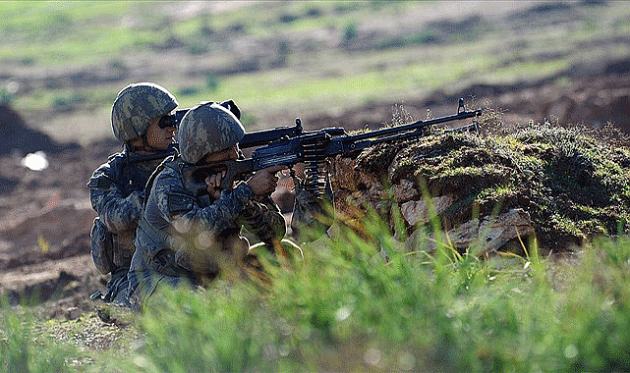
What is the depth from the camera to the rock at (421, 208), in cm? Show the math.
Opposite edges: (401, 213), (454, 200)
Actual size across the line of sight ~ 39.5 cm
Apparent size = sqrt((454 - 401)**2 + (213 - 200)**2) = 55 px
Focal length ~ 2070 px
Depth = focal length * actual size / apparent size = 2070 * 39.5 / 55 = 1486.6 cm
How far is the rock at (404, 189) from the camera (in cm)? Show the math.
Opposite edges: (392, 192), (418, 192)
Actual size across the line of sight ~ 19.5 cm
Apparent size = 418 - 392 = 26 px
Depth = focal length * actual size / apparent size = 2070 * 19.5 / 26 = 1552.5 cm
